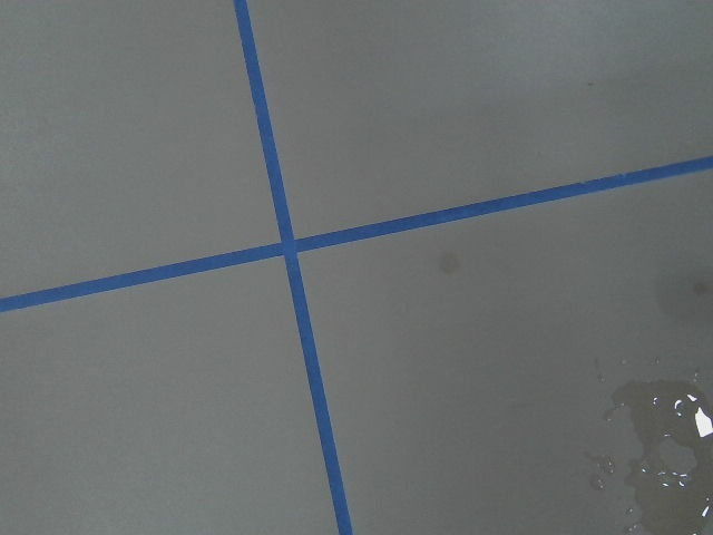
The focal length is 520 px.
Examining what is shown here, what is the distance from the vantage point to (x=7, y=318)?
38.4cm

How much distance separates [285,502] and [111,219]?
249 millimetres

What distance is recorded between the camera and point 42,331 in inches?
15.12

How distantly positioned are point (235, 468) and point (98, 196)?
229 mm

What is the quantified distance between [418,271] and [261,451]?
7.06 inches

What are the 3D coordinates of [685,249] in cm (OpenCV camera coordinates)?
(25.8, -1.7, 40.6)

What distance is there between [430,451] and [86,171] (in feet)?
1.102

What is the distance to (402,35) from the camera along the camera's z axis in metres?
0.407

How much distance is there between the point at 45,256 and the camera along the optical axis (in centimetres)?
38.8

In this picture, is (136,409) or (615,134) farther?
(615,134)

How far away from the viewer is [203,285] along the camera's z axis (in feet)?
1.281

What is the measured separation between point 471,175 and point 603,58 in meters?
0.143

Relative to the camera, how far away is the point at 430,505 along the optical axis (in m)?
0.389

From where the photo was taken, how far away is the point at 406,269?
397mm

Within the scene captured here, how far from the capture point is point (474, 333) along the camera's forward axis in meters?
0.397

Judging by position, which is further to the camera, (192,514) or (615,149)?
(615,149)

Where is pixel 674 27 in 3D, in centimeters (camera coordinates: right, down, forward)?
(25.6, -19.6, 41.5)

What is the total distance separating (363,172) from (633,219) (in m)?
0.214

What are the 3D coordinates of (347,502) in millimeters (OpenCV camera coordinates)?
(-8, 173, 386)

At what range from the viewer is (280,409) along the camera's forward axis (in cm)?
38.8
